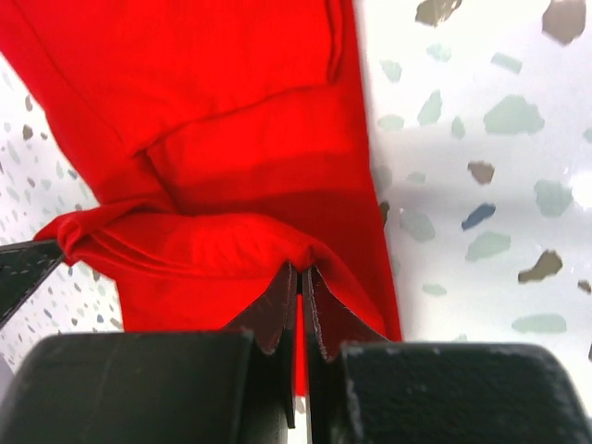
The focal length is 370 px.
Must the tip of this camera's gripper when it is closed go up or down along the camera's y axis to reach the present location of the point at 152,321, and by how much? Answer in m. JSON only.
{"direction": "down", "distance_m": 0.057}

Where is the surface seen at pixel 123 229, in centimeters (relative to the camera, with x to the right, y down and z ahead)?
(-11.6, 0.1, 23.4)

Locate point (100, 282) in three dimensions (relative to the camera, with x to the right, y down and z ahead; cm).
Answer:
(-19.3, 5.2, 34.3)

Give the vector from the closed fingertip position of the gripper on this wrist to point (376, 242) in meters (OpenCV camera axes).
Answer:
(0.038, -0.011, 0.030)

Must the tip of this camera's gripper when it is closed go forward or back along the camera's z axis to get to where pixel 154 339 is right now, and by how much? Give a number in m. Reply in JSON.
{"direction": "back", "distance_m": 0.116}

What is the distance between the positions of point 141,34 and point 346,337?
0.192 meters

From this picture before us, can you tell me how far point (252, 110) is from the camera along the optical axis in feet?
0.598

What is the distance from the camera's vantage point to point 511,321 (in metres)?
0.168

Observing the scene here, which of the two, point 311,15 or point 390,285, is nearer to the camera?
point 311,15

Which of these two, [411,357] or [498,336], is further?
[498,336]

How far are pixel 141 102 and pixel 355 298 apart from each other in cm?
16.0

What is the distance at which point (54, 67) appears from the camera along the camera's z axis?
0.219 metres

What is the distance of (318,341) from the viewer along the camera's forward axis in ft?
0.235

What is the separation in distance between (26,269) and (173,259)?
9.6 cm

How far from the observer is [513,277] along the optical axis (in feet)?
0.524

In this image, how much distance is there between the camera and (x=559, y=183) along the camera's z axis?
137mm

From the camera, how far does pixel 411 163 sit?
0.528ft

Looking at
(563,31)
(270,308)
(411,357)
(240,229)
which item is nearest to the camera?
(411,357)

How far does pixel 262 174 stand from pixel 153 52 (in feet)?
0.282

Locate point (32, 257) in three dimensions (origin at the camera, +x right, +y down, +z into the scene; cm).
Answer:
(-17.3, 1.9, 23.0)

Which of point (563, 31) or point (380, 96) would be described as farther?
point (380, 96)

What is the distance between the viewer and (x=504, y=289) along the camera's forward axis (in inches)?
6.44

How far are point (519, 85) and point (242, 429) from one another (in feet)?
0.480

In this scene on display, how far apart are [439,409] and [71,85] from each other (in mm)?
265

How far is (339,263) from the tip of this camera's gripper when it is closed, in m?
0.026

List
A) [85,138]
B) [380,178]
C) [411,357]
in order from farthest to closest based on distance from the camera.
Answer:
[85,138] → [380,178] → [411,357]

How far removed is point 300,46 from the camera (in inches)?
6.06
